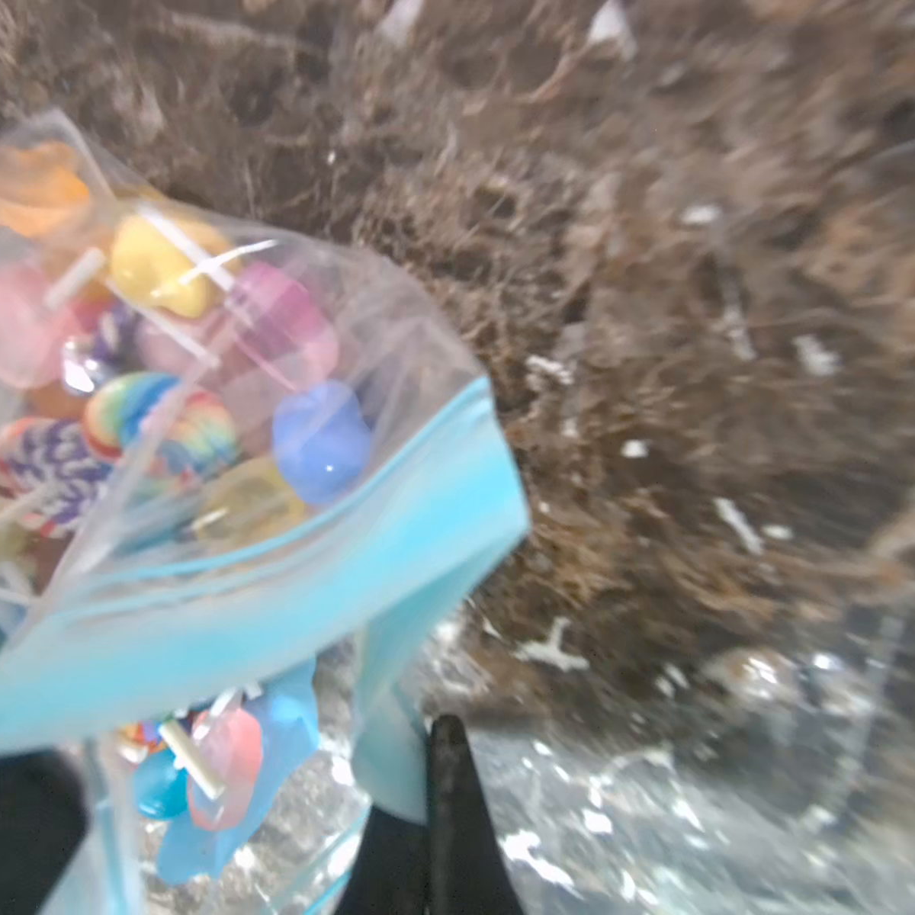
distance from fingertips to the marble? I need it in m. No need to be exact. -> 0.10 m
